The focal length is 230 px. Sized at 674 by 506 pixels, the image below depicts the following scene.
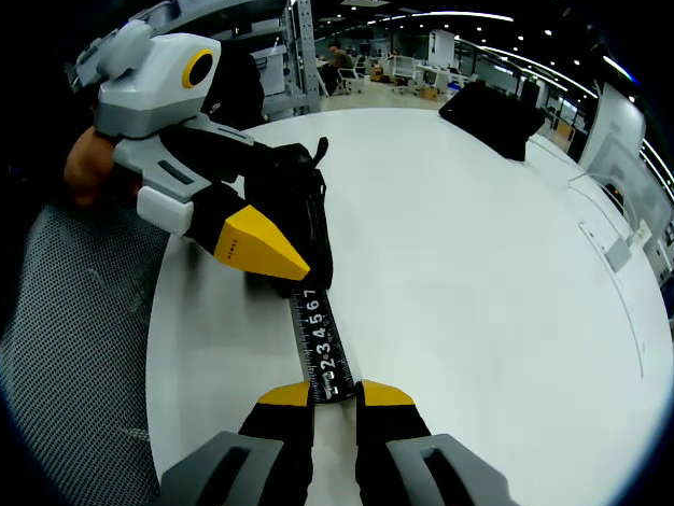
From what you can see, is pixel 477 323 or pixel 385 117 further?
pixel 385 117

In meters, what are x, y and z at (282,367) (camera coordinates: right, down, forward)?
(-0.034, 0.071, 0.126)

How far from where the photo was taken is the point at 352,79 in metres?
3.411

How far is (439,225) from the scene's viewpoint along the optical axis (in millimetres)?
189

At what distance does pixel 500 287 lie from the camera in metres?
0.147

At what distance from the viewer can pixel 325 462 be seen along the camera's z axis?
0.088 m

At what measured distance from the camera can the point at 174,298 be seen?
6.35 inches

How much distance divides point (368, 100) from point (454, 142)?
3.334m

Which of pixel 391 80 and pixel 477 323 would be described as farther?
pixel 391 80

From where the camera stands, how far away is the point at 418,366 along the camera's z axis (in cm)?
12.1

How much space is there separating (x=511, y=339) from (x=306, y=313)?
14.9 centimetres

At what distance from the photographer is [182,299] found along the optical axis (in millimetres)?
160

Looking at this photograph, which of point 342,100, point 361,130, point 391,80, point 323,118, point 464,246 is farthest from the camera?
point 391,80

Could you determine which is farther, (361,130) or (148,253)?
(361,130)

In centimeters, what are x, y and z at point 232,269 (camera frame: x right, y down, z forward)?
(-8.8, 1.3, 17.7)

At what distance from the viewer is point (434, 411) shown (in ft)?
0.335

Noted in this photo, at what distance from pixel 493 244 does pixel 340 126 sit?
317mm

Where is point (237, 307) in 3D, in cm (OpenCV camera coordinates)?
(-7.4, 4.0, 15.5)

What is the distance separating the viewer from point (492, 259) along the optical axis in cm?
16.4

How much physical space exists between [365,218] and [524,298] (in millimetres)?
158

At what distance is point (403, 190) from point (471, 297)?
127mm

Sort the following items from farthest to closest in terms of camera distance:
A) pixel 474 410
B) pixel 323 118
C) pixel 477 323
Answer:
pixel 323 118 > pixel 477 323 > pixel 474 410

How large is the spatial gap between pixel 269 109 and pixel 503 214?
1.081 meters
